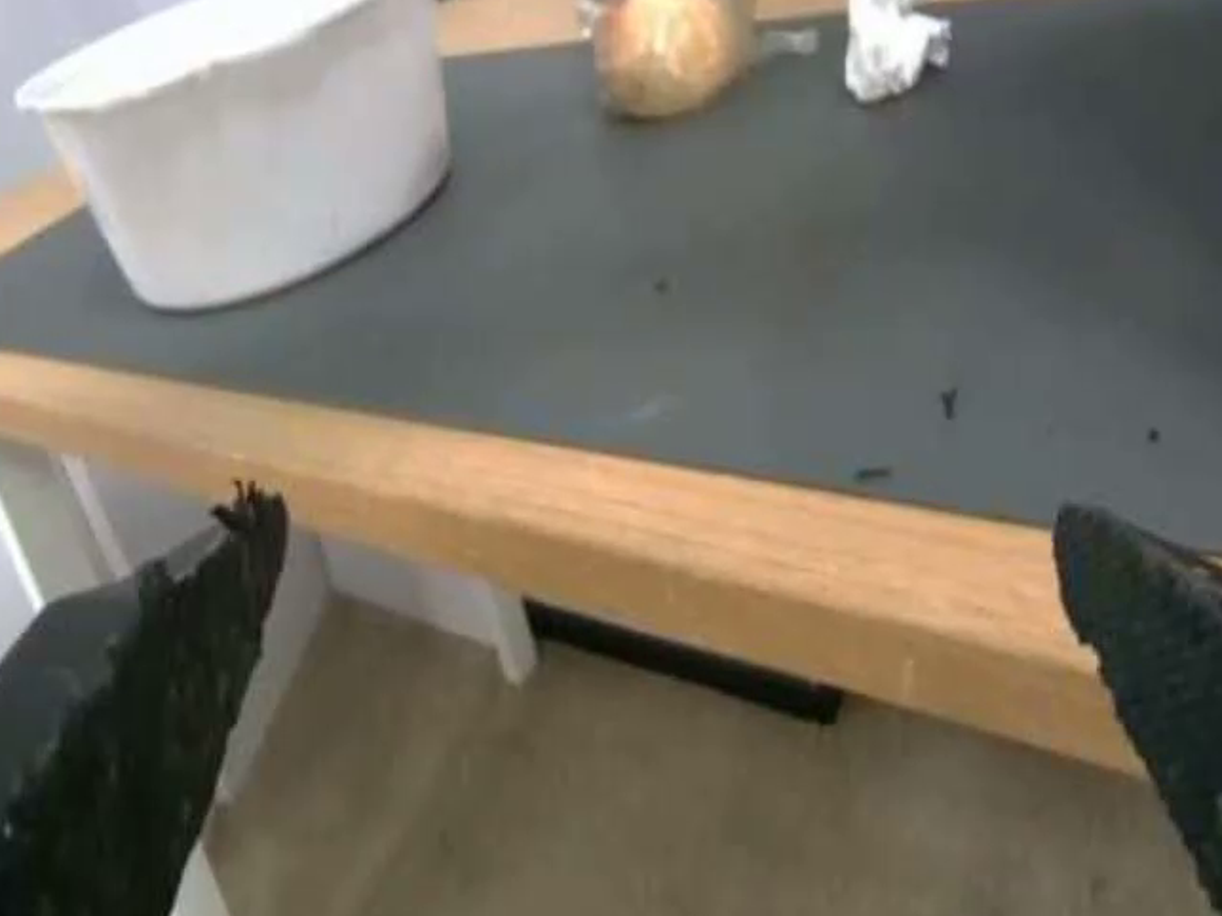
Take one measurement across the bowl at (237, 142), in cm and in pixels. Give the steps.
True span ≈ 19.0 cm
Edges: (89, 202), (441, 61)
Span in the image = sqrt((441 - 89)^2 + (202 - 61)^2) = 379 px
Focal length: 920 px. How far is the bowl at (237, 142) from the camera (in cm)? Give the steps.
Distance = focal length * true span / span in the image = 920 * 19.0 / 379 = 46.1 cm
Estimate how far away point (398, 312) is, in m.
0.425
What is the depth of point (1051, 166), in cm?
38.1
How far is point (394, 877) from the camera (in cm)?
126.9
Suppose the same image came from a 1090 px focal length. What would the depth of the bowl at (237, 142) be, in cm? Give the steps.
Distance = focal length * true span / span in the image = 1090 * 19.0 / 379 = 54.6 cm
